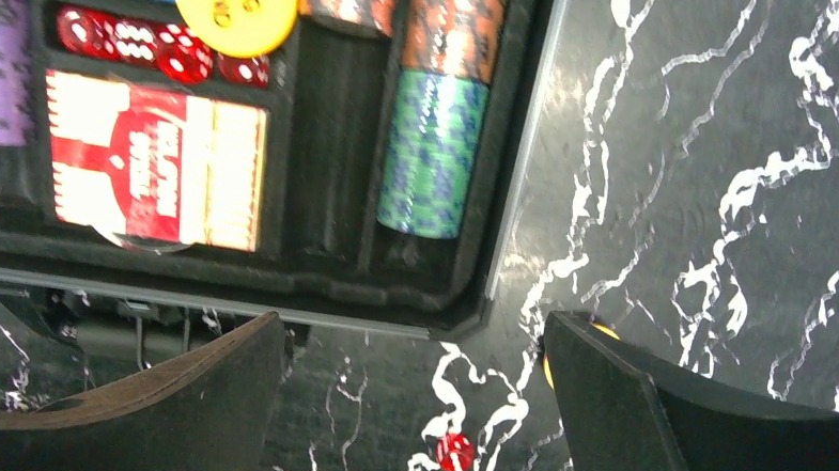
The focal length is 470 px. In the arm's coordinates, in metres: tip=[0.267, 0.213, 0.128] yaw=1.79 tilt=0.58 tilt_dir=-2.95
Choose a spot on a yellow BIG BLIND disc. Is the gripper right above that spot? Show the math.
Yellow BIG BLIND disc: at (243, 27)
Spot straight below the gripper: (400, 240)
Error right in the picture ≈ -0.063 m
Error up in the picture ≈ 0.099 m
Picture right, in the arm's axes = (cos(yaw), sin(yaw)) = (cos(1.79), sin(1.79)) = (-0.217, 0.976)
Picture up, in the arm's axes = (-sin(yaw), cos(yaw)) = (-0.976, -0.217)
Move = error right × picture right + error up × picture up = -0.063 × (-0.217, 0.976) + 0.099 × (-0.976, -0.217) = (-0.083, -0.083) m
Goal = tip + move = (0.267, 0.213) + (-0.083, -0.083) = (0.184, 0.130) m
Length of the move = √((-0.083)² + (-0.083)²) = 0.117 m
Lined up (within 0.02 m)? 0.117 ≥ 0.02, so no
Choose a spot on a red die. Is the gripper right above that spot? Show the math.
Red die: at (183, 52)
Spot straight below the gripper: (400, 240)
Error right in the picture ≈ -0.094 m
Error up in the picture ≈ 0.091 m
Picture right, in the arm's axes = (cos(yaw), sin(yaw)) = (cos(1.79), sin(1.79)) = (-0.217, 0.976)
Picture up, in the arm's axes = (-sin(yaw), cos(yaw)) = (-0.976, -0.217)
Move = error right × picture right + error up × picture up = -0.094 × (-0.217, 0.976) + 0.091 × (-0.976, -0.217) = (-0.068, -0.111) m
Goal = tip + move = (0.267, 0.213) + (-0.068, -0.111) = (0.199, 0.102) m
Length of the move = √((-0.068)² + (-0.111)²) = 0.130 m
Lined up (within 0.02 m)? 0.130 ≥ 0.02, so no
